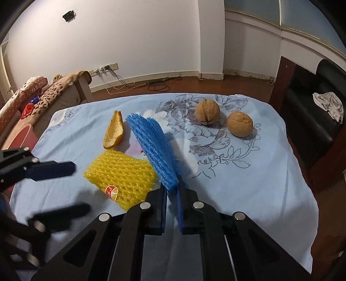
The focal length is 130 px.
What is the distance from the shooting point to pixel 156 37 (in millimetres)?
1109

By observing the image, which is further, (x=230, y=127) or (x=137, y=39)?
(x=137, y=39)

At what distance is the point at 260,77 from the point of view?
1497 mm

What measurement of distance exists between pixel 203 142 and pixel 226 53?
1.779 meters

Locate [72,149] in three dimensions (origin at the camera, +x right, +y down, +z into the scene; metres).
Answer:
(-0.173, 0.005, 0.184)

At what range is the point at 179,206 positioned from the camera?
8.4 centimetres

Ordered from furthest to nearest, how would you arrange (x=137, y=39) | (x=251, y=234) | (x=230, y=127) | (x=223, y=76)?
(x=223, y=76)
(x=137, y=39)
(x=230, y=127)
(x=251, y=234)

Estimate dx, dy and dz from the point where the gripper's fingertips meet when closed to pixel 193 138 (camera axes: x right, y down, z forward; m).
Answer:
(0.026, -0.046, 0.043)

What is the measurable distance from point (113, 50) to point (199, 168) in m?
1.729

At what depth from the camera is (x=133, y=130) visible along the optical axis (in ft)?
0.421

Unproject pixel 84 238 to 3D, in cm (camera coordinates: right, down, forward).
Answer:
(-4.7, 5.0, 4.7)

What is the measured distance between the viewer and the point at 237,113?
15.7 centimetres

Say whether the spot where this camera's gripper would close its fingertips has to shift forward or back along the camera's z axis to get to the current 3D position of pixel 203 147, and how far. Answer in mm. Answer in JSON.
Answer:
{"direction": "forward", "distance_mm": 34}

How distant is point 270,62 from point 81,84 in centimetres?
232.7

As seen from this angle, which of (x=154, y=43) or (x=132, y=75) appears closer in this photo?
(x=154, y=43)

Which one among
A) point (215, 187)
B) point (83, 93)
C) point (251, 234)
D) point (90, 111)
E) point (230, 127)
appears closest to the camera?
point (251, 234)

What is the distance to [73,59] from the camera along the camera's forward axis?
1.136 meters

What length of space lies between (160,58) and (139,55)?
260 mm

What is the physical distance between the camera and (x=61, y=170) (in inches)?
3.90

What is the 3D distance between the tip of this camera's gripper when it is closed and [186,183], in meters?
0.015

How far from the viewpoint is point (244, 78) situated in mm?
1477

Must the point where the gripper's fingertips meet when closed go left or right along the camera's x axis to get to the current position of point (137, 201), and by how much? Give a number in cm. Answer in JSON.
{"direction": "left", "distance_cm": 3.4}

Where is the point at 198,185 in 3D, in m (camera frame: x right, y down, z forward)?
(0.028, 0.040, 0.132)

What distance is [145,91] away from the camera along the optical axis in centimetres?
132.5

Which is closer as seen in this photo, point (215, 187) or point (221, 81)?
point (215, 187)

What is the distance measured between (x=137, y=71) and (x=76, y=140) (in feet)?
5.148

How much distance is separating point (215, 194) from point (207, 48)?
60.60 inches
